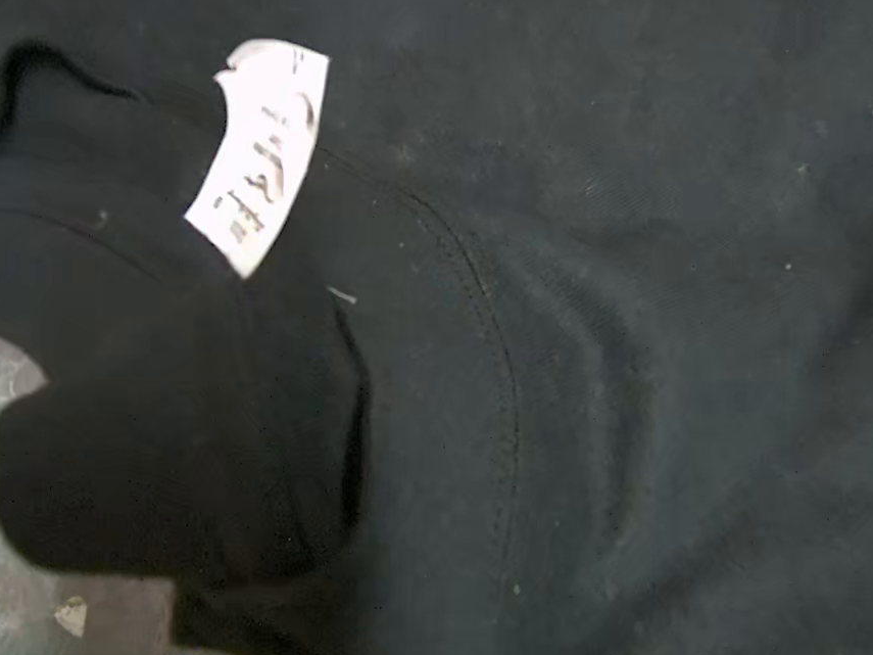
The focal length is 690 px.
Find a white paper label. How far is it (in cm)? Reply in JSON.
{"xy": [274, 80], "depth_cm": 15.7}
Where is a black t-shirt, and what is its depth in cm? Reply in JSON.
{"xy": [784, 326], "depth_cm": 12.8}
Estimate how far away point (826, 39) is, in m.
0.14
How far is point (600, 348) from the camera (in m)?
0.13
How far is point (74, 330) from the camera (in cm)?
15.4
